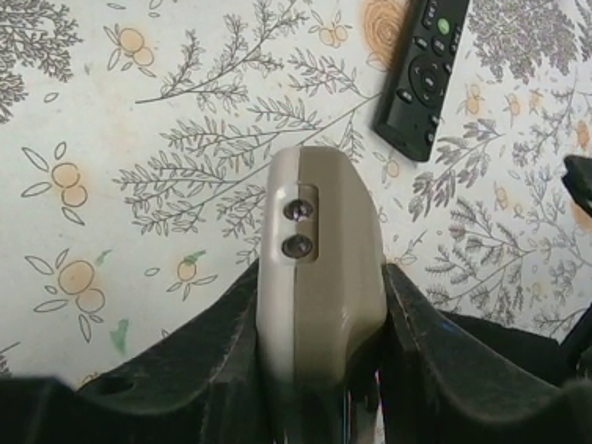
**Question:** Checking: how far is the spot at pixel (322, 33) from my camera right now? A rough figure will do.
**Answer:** approx. 31 cm

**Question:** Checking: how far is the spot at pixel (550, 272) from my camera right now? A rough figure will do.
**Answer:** approx. 41 cm

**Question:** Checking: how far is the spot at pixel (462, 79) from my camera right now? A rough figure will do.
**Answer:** approx. 37 cm

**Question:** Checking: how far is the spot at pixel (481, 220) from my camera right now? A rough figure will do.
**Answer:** approx. 37 cm

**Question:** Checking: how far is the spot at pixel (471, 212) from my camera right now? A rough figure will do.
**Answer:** approx. 36 cm

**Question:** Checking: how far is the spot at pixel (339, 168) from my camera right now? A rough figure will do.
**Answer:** approx. 11 cm

